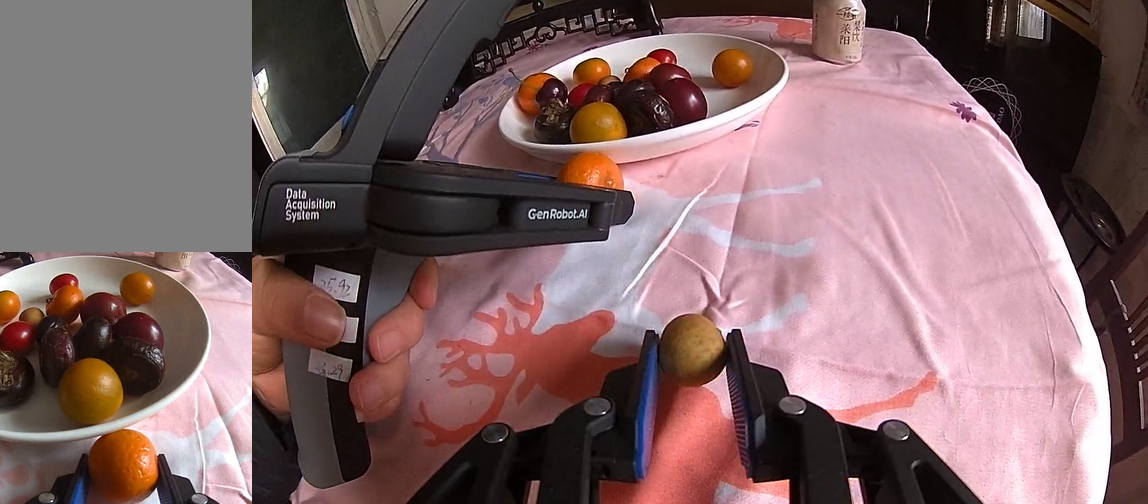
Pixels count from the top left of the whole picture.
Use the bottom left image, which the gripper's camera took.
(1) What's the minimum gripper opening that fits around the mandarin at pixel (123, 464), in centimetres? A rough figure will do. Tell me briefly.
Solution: The estimated width of the mandarin at pixel (123, 464) is 3 cm.
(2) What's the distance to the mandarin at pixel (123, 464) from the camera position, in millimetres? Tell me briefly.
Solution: Looking through the camera, the mandarin at pixel (123, 464) is about 93 mm away.
